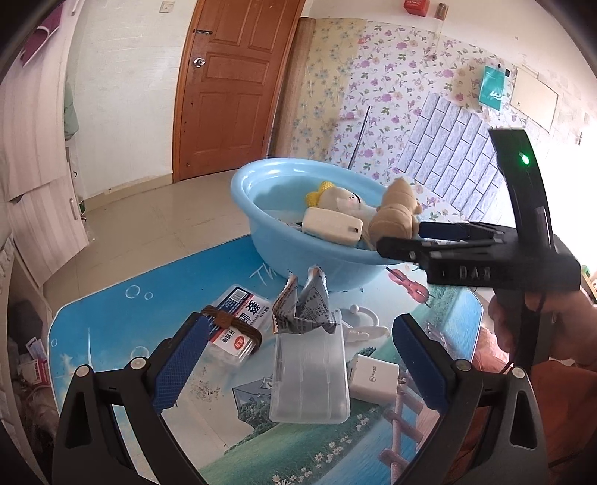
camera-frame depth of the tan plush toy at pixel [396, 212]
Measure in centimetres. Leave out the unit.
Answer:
20.6
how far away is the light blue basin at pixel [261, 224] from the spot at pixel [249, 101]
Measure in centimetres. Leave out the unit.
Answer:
173.4
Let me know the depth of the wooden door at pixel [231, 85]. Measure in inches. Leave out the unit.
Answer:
50.0
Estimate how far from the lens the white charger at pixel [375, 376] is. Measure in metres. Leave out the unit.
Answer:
0.168
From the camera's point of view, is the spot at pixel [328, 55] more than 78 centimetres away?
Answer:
yes
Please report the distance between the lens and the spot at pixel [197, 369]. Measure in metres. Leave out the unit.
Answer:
0.165
